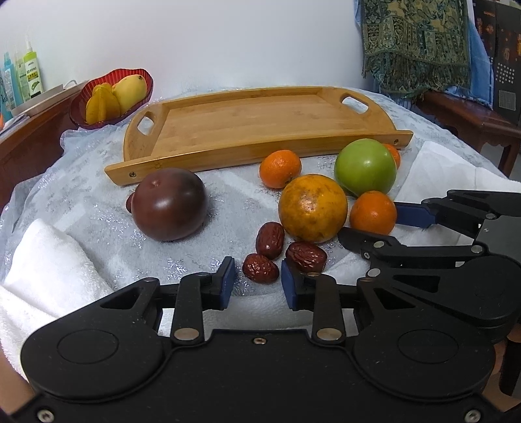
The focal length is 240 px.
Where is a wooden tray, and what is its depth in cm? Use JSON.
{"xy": [228, 128], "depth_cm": 32.5}
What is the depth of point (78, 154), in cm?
34.5
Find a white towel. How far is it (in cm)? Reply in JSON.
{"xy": [69, 278], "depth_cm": 12.8}
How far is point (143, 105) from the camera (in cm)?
45.4
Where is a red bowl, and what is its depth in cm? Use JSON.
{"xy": [77, 112], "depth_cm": 42.2}
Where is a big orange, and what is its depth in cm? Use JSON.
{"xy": [312, 203], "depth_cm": 16.4}
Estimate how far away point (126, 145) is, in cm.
25.1
